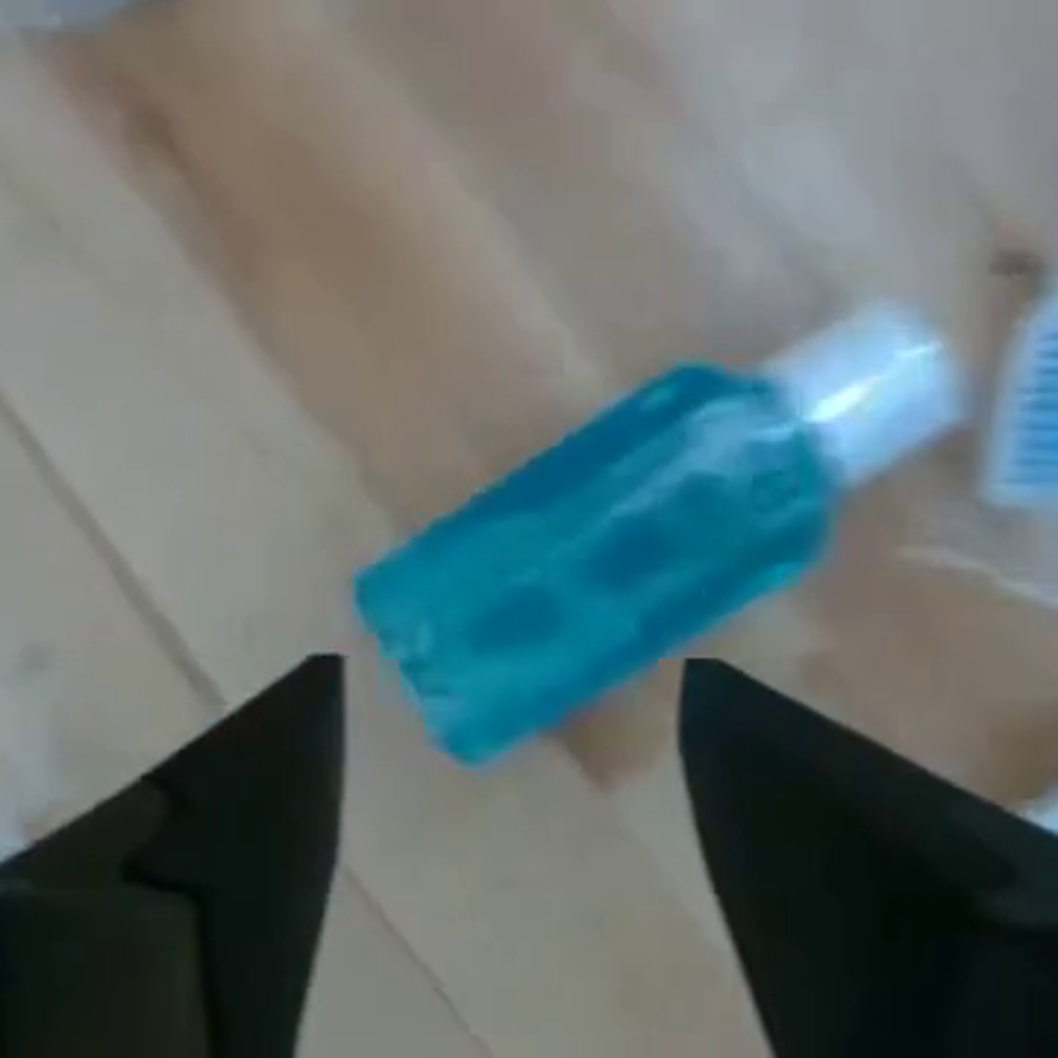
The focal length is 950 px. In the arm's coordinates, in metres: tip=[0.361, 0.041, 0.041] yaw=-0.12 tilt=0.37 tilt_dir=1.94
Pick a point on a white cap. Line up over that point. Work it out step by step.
White cap: at (871, 380)
Where the gripper would land: (539, 653)
Error right in the picture: about 0.050 m
Error up in the picture: about 0.041 m
Picture right, in the arm's axes = (cos(yaw), sin(yaw)) = (cos(-0.12), sin(-0.12)) = (0.993, -0.120)
Picture up, in the arm's axes = (-sin(yaw), cos(yaw)) = (0.120, 0.993)
Move = error right * picture right + error up * picture up = 0.050 * (0.993, -0.120) + 0.041 * (0.120, 0.993) = (0.055, 0.035) m
Target = tip + move = (0.361, 0.041) + (0.055, 0.035) = (0.416, 0.076) m
Distance to move = sqrt(0.055^2 + 0.035^2) = 0.065 m
Lined up already (within 0.02 m)? 0.065 >= 0.02, so no
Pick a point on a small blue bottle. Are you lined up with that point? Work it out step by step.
Small blue bottle: at (653, 524)
Where the gripper would land: (539, 653)
Error right in the picture: about 0.017 m
Error up in the picture: about 0.019 m
Picture right, in the arm's axes = (cos(yaw), sin(yaw)) = (cos(-0.12), sin(-0.12)) = (0.993, -0.120)
Picture up, in the arm's axes = (-sin(yaw), cos(yaw)) = (0.120, 0.993)
Move = error right * picture right + error up * picture up = 0.017 * (0.993, -0.120) + 0.019 * (0.120, 0.993) = (0.019, 0.017) m
Target = tip + move = (0.361, 0.041) + (0.019, 0.017) = (0.380, 0.058) m
Distance to move = sqrt(0.019^2 + 0.017^2) = 0.025 m
Lined up (within 0.02 m)? 0.025 >= 0.02, so no
